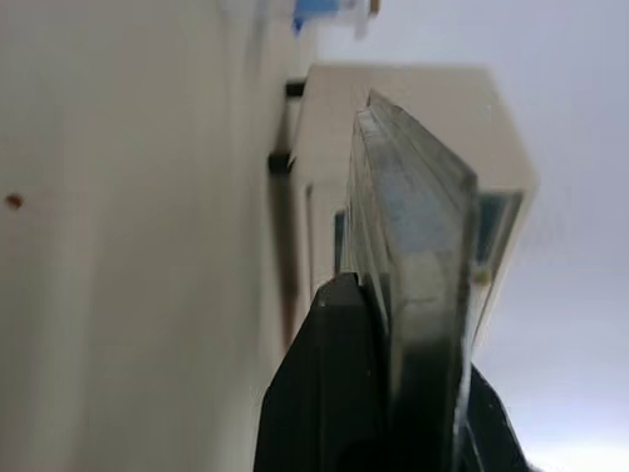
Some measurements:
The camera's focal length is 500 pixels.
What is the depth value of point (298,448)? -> Roughly 2.3 inches.
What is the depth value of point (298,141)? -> Roughly 12.9 inches.
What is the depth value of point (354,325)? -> Roughly 2.8 inches.
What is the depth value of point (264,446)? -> Roughly 2.4 inches.
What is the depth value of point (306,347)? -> Roughly 2.7 inches.
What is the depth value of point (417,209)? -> Roughly 2.5 inches.
